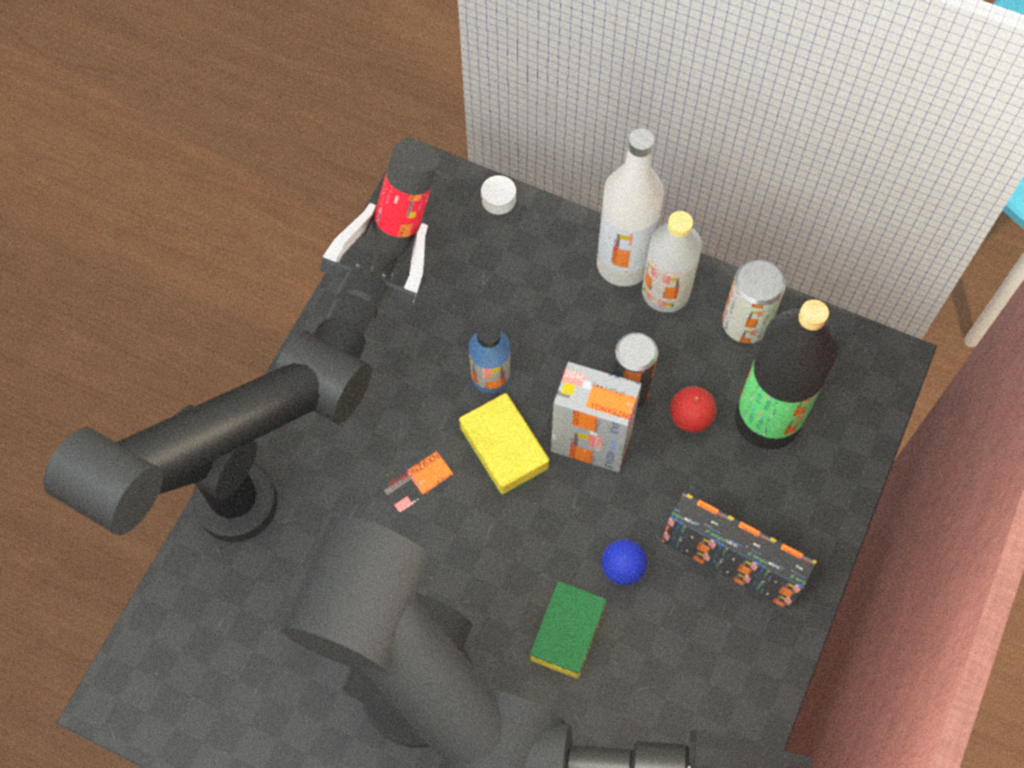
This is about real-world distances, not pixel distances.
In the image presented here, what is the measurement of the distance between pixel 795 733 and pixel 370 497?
2.441 ft

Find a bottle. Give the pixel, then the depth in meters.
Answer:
[402,202], 1.690 meters

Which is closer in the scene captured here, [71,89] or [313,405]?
[313,405]

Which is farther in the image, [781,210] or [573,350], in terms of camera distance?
[781,210]

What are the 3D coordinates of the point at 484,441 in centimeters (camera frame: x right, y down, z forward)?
(-3.6, 7.4, 172.2)

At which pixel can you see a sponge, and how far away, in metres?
[504, 444], 1.720 metres

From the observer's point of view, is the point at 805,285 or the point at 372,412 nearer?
the point at 372,412

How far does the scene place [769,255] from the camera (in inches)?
86.07

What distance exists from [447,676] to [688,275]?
706 mm

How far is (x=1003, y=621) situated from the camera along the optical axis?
1086mm

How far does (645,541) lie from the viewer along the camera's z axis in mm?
1705

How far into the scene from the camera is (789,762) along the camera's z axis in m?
1.278

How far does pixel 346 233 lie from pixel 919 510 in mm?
804

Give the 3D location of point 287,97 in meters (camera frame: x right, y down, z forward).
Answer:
(-0.517, -0.659, 3.066)

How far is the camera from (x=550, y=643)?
162.0 centimetres

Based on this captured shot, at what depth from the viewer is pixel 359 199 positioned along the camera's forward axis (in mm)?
2952

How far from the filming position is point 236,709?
1622 mm

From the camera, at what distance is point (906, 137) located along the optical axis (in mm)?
1790

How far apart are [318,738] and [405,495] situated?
12.73 inches
